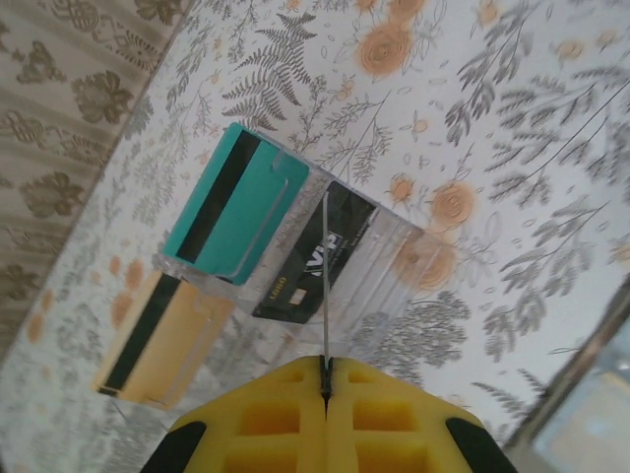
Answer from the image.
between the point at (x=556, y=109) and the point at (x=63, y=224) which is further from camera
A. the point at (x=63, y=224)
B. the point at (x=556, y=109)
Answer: A
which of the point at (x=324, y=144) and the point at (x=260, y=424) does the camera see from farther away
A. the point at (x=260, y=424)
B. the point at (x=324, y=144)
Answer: B
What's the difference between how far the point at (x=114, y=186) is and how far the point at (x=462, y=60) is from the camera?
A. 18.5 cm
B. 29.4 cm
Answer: A
